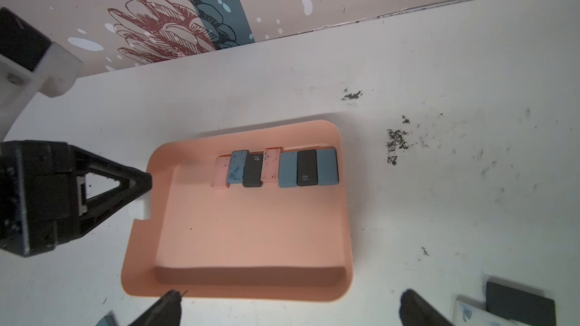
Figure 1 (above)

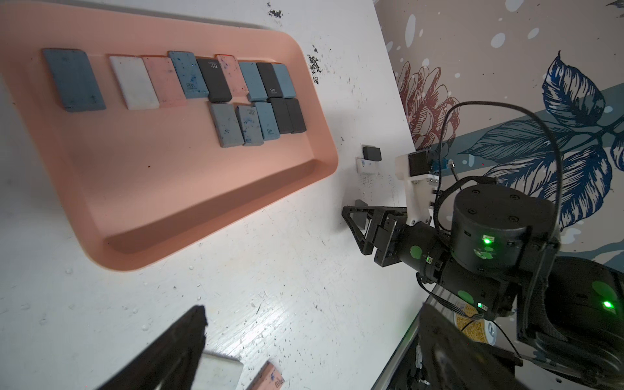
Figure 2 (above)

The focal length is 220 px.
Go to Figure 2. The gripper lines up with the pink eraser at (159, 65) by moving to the left.
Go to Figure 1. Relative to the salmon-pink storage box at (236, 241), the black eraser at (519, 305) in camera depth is closer.
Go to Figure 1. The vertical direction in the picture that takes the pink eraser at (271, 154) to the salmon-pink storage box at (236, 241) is down.
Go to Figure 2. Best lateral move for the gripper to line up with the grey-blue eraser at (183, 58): left.
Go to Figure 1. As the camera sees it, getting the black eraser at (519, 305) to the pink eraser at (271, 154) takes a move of 228 mm left, 135 mm up and 113 mm forward.
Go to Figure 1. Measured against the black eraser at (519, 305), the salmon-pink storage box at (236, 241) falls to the left in the image.
